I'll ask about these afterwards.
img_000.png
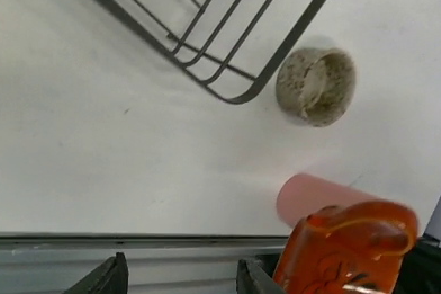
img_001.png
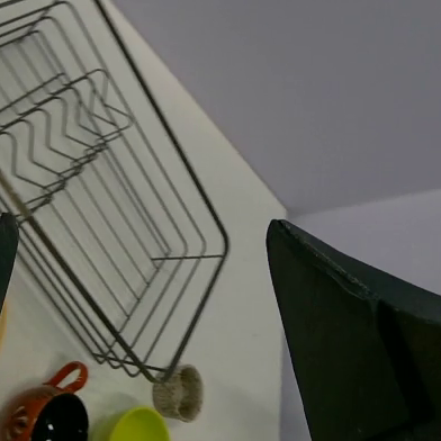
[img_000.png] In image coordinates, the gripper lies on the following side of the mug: left.
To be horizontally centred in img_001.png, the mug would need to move right.
